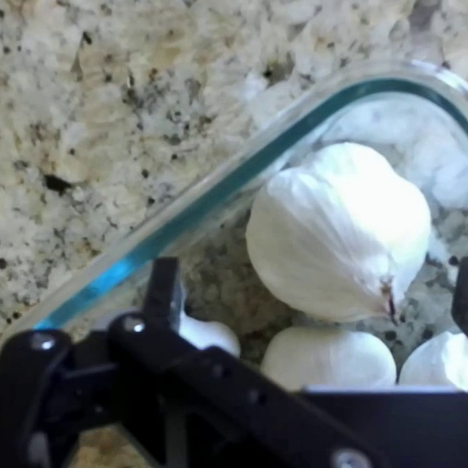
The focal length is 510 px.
1. For a two-finger grasp, how wide is the garlic bulb at 338,225? Tell me briefly.
Probably around 5.6 cm.
2. Depth reading at the garlic bulb at 338,225? Tell me briefly.
15.4 cm, roughly.
